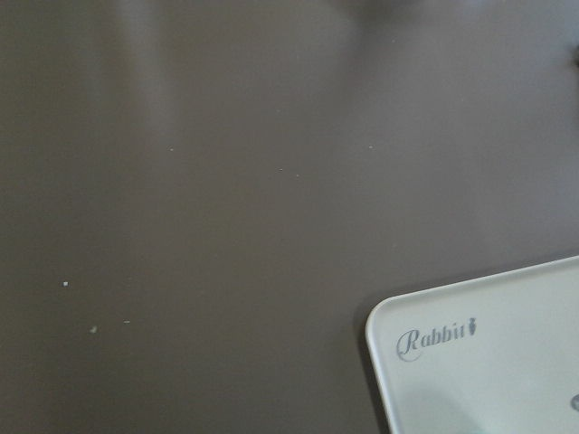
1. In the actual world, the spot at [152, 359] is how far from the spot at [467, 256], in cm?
They're about 32 cm apart.
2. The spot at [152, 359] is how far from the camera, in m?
0.37 m or so.
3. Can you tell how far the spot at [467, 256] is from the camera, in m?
Roughly 0.43 m.
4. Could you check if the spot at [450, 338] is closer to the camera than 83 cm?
yes
